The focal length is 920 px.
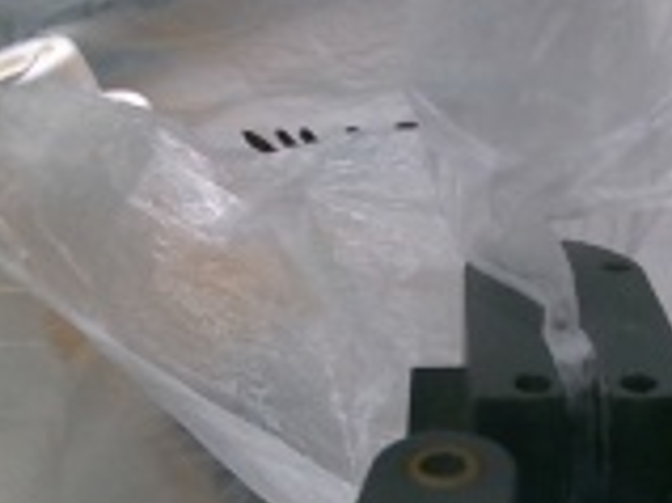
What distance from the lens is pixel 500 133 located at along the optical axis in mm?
117

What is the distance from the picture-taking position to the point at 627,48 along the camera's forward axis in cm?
11.2

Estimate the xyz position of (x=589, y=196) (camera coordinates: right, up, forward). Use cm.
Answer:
(3.2, 0.7, 11.3)

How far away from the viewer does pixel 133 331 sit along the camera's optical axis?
0.148m

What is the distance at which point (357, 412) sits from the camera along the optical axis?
13.7 centimetres

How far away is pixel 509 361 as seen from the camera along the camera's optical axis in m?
0.085

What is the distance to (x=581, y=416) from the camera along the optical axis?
0.267 feet

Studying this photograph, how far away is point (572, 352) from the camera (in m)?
0.087

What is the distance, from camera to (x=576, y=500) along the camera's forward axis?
0.081m

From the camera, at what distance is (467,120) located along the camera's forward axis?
119 millimetres

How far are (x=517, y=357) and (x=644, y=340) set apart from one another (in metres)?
0.012

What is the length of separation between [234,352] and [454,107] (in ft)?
0.172

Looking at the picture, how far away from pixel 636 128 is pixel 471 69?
0.89 inches

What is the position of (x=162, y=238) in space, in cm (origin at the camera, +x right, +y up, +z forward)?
(-2.7, 0.2, 15.0)

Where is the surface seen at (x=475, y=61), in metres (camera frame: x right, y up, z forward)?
(0.018, 0.025, 0.117)
